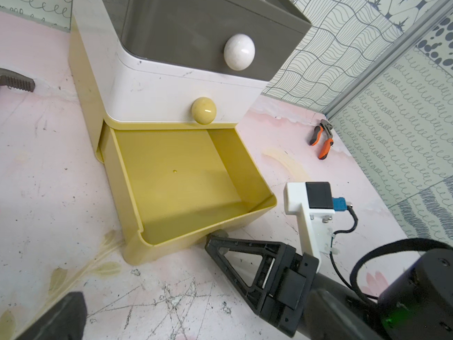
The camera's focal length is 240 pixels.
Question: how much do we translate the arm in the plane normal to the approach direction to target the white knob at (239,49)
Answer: Right by 0.038 m, up by 0.084 m

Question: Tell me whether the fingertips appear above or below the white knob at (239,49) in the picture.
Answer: Below

